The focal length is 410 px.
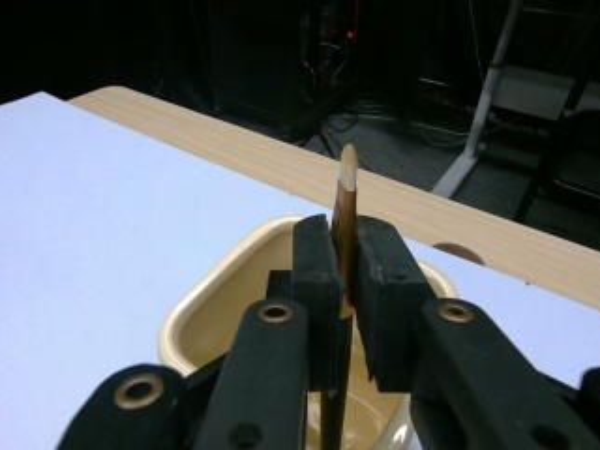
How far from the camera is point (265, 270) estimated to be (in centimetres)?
17.1

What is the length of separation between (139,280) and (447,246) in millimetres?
241

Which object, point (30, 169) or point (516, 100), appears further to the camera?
point (516, 100)

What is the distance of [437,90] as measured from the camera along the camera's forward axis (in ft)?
6.240

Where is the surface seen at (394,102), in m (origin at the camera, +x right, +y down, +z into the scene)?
(0.426, -0.551, 1.822)

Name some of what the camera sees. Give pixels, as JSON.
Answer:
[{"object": "thin stick", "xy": [344, 201]}]

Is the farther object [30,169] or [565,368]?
[30,169]

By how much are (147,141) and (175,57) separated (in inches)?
43.38

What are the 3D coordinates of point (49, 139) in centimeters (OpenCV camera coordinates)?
(-27.1, -9.2, 44.2)

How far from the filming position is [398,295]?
7.6 cm

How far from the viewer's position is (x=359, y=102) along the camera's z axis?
6.515 feet

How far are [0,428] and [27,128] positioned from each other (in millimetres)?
363

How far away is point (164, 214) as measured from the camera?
34.6cm

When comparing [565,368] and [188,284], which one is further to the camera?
[188,284]

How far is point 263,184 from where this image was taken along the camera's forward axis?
379mm

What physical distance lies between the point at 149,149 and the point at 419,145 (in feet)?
4.785

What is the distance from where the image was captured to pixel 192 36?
1404mm

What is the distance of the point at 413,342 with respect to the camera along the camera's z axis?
76 millimetres
